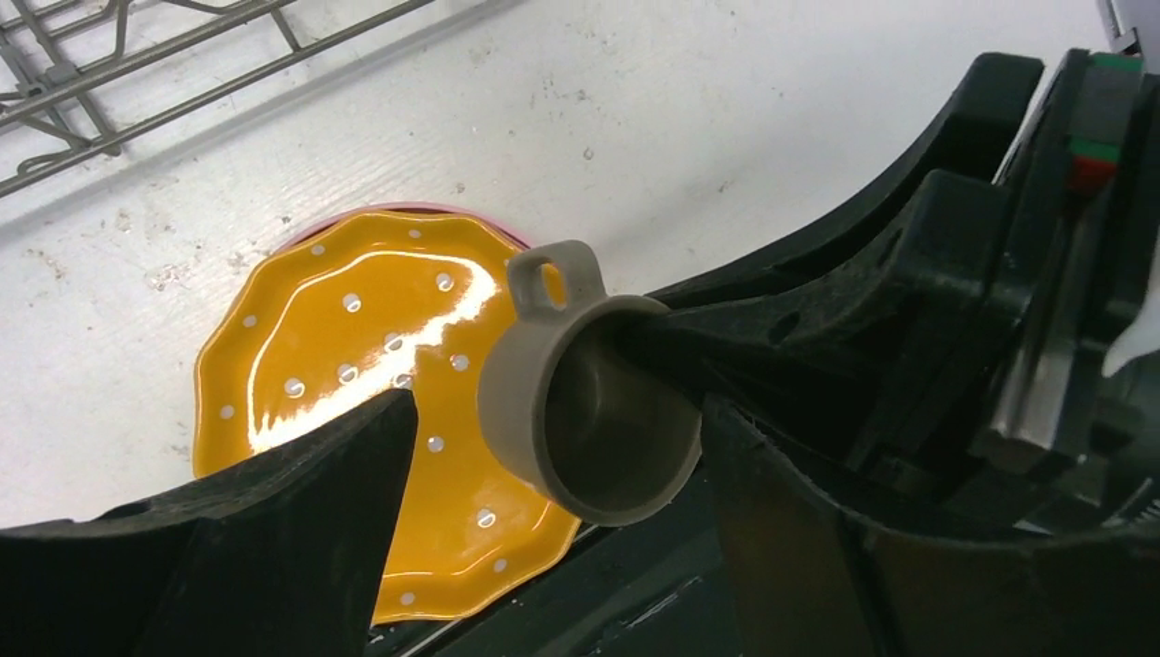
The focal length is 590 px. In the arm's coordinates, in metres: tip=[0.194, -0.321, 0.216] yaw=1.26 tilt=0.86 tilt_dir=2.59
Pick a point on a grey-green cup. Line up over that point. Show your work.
Grey-green cup: at (588, 411)
Where the gripper would land: (550, 398)
Offset right in the image ≈ 0.023 m
Offset up in the image ≈ -0.012 m
Image right, in the arm's axes = (cos(yaw), sin(yaw)) = (cos(1.26), sin(1.26)) = (0.306, 0.952)
Image up, in the arm's axes = (-sin(yaw), cos(yaw)) = (-0.952, 0.306)
Move = offset right × image right + offset up × image up = 0.023 × (0.306, 0.952) + (-0.012) × (-0.952, 0.306) = (0.018, 0.018) m
New position = tip + move = (0.194, -0.321) + (0.018, 0.018) = (0.212, -0.303) m
Length of the move = √(0.018² + 0.018²) = 0.025 m
Lined up before the move (within 0.02 m)? 0.025 ≥ 0.02, so no
